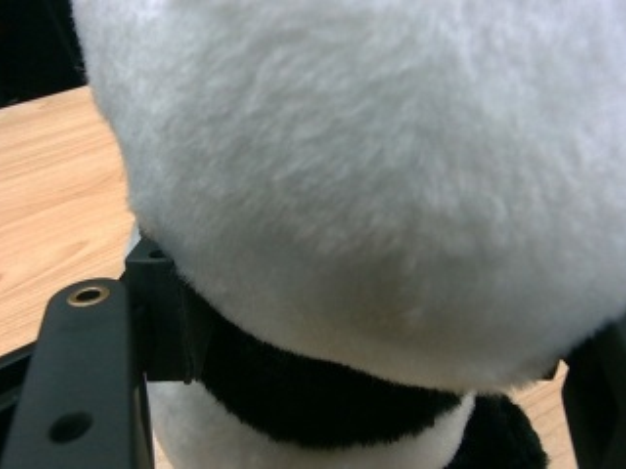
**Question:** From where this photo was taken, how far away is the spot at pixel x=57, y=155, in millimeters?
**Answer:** 342

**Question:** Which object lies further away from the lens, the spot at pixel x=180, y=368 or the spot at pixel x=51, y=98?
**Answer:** spot at pixel x=51, y=98

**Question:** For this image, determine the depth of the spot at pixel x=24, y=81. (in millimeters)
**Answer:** 1663

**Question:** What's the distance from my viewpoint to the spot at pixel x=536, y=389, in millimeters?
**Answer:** 185

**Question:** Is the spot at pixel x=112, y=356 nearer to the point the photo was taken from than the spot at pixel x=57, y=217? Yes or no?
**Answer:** yes

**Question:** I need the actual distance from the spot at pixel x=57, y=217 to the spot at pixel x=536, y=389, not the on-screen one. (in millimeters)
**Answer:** 300

